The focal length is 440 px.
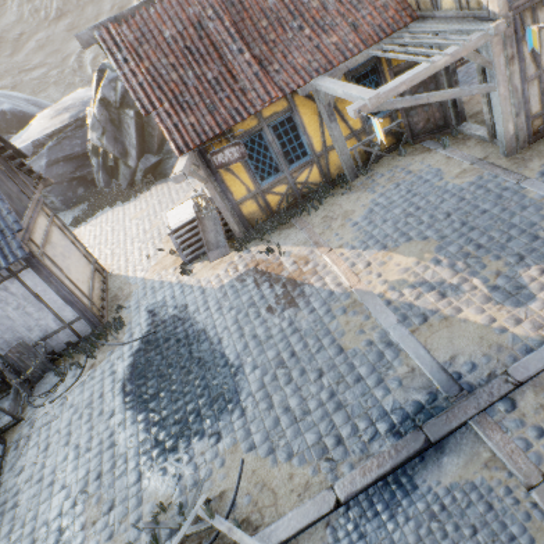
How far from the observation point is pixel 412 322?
7497 millimetres

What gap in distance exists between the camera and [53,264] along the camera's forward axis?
11.0 meters

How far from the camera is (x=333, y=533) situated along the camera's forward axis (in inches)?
225

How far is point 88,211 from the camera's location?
1929 centimetres

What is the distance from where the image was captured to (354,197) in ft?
36.8

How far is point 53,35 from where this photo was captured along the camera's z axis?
55982mm

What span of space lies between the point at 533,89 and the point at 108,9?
61.3m

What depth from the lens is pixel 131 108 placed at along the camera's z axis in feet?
60.5

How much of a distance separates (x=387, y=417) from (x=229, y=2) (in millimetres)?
9883

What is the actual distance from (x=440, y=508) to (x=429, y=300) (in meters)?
3.38

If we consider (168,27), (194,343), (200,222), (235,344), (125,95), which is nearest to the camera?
(235,344)

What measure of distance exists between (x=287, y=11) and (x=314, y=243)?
567 cm

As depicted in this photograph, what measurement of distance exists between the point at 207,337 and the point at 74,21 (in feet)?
206

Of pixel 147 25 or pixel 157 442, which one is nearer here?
pixel 157 442

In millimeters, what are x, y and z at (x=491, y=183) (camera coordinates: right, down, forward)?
(4737, -1905, 9205)

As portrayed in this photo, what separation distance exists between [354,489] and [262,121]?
8.15 m

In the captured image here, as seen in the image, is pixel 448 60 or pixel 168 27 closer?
pixel 448 60

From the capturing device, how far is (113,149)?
62.0 ft

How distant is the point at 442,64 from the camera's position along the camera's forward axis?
8.04 m

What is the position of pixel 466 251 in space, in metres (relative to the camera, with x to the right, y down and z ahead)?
(3.66, -0.39, 8.11)

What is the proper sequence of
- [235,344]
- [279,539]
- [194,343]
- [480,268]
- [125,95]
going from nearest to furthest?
[279,539]
[480,268]
[235,344]
[194,343]
[125,95]

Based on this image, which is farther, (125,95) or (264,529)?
(125,95)

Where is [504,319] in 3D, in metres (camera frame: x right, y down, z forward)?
(3.61, 0.73, 6.73)
